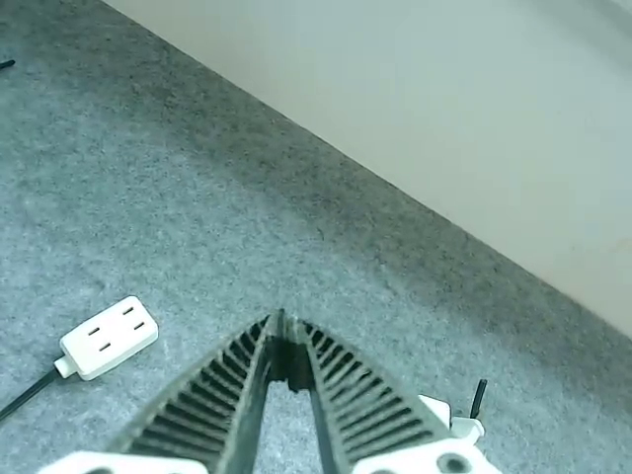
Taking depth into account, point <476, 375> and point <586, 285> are 180 millimeters apart.
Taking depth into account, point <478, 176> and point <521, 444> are 236 millimeters apart.
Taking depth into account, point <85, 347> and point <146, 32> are 313 millimeters apart.
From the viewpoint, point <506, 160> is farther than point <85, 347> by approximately 143 millimeters.
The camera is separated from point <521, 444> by 367 millimeters.
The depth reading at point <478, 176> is 423 millimeters.
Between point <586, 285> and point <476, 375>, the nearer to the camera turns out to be point <476, 375>.
